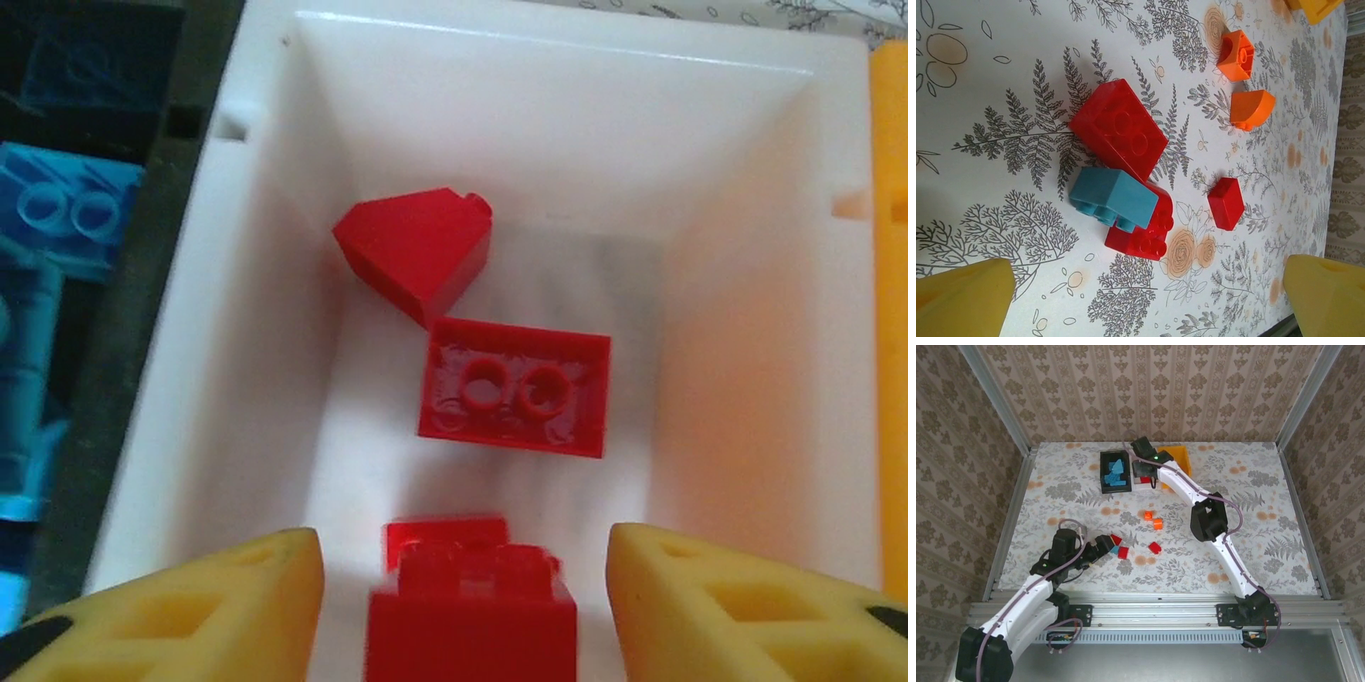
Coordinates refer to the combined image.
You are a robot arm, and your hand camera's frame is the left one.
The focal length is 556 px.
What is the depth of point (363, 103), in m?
0.127
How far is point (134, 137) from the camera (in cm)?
15.4
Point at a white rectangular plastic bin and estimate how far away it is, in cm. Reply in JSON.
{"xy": [708, 357], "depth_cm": 13.7}
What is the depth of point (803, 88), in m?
0.110
